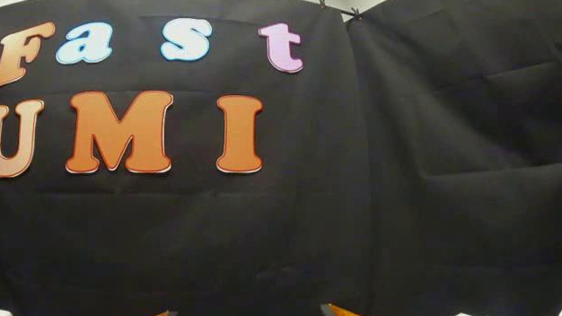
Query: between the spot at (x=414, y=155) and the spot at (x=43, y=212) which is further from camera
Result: the spot at (x=414, y=155)
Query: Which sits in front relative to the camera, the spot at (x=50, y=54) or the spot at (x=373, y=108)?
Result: the spot at (x=50, y=54)
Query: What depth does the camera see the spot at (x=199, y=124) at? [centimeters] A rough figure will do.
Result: ~110 cm
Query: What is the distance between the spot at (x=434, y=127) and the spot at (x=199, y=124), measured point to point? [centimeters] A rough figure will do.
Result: ~93 cm
